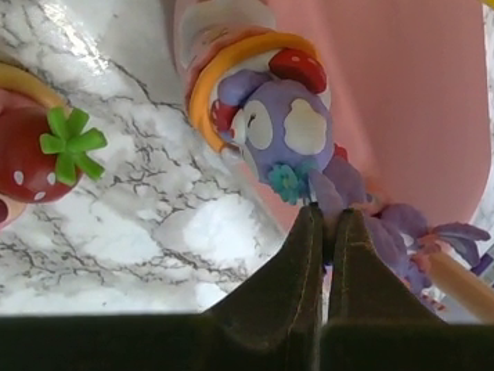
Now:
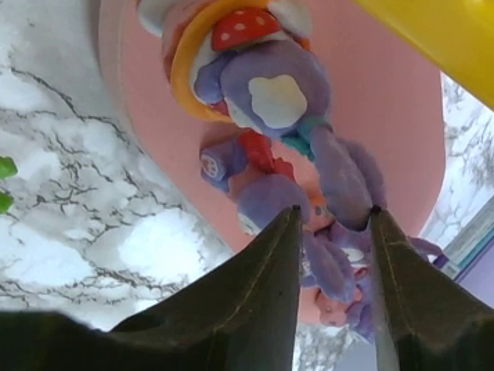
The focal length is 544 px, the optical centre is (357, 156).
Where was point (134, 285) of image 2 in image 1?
[196, 268]
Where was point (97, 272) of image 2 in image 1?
[163, 252]
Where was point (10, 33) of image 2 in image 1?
[97, 24]
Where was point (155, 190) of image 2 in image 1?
[217, 175]
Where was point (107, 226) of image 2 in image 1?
[173, 208]
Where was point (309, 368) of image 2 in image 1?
hidden
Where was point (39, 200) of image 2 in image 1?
[116, 180]
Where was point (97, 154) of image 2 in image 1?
[167, 138]
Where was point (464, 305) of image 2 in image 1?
on the gripper
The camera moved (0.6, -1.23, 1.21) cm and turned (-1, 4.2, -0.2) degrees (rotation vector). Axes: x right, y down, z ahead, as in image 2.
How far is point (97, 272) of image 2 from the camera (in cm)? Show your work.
Same point in image 1: (163, 252)
Lens distortion: small
With the camera's turn undone = (163, 252) rotated by (1, -4.2, 0.2) degrees = (117, 244)
Disparity in y = 244 − 272 = -28 px
Pixels from centre = 244 − 156 = 88 px
Depth = (focal length × move down − pixels from centre × move ahead) ÷ disparity = (544 × (-1.23) − 88 × 1.21) ÷ (-28) = (-669.12 − 106.48) ÷ (-28) = -775.6 ÷ (-28) = 27.7 cm
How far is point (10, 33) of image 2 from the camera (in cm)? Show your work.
Same point in image 1: (97, 24)
Lens distortion: too large to triangulate
Depth by eye ≈ 18.8 cm
